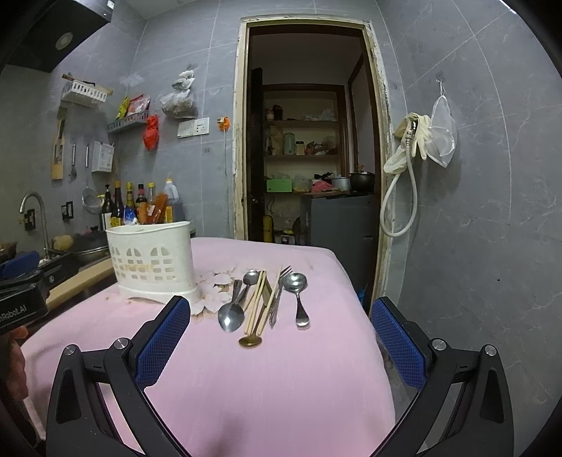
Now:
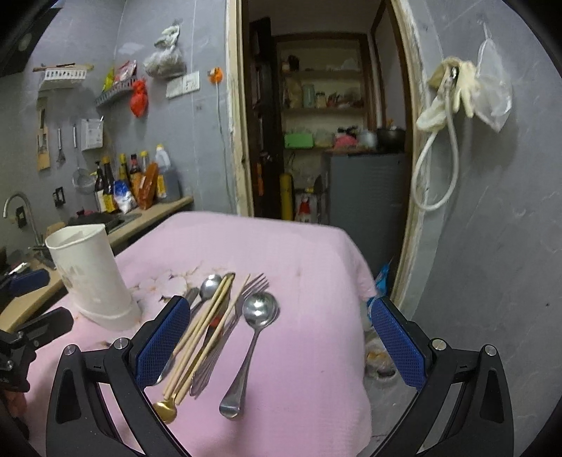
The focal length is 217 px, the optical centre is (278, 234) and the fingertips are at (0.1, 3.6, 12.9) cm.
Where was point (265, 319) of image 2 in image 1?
[299, 286]
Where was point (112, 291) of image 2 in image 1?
[189, 270]
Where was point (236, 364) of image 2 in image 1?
[292, 309]
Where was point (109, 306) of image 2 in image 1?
[184, 283]
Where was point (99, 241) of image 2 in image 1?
[187, 230]
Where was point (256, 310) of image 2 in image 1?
[293, 282]
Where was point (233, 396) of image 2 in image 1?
[301, 317]
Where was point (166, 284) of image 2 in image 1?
[214, 278]
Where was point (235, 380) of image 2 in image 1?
[298, 313]
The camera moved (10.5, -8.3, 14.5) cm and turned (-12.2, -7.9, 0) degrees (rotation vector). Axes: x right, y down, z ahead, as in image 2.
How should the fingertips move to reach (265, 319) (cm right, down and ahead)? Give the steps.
Same point in image 1: (299, 286)
Lens distortion: small
With the camera's turn undone = (299, 286) rotated by (12.2, 7.9, 0) degrees = (329, 239)
Disparity in y = 239 - 319 = -80 px
Pixels from centre = 239 - 234 = 5 px
Depth = (focal length * move down - pixels from centre * move ahead) / disparity = (217 * (-8.3) - 5 * 14.5) / (-80) = (-1801.1 - 72.5) / (-80) = -1873.6 / (-80) = 23.4 cm
Right of the camera ~ -1.6 cm
Down from the camera ~ 9.6 cm
From the fingertips = (right, down, depth) - fingertips = (-1.6, 9.6, 23.4) - (0.1, 3.6, 12.9) = (-1.7, 6.0, 10.5) cm
Between the fingers? no
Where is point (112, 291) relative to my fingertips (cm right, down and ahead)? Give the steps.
Same point in image 1: (189, 270)
Lens distortion: too large to triangulate
Depth by eye ~ 20.0 cm
Right of the camera ~ -20.3 cm
Down from the camera ~ 6.9 cm
From the fingertips = (right, down, depth) - fingertips = (-20.3, 6.9, 20.0) - (0.1, 3.6, 12.9) = (-20.4, 3.3, 7.1) cm
Between the fingers? no
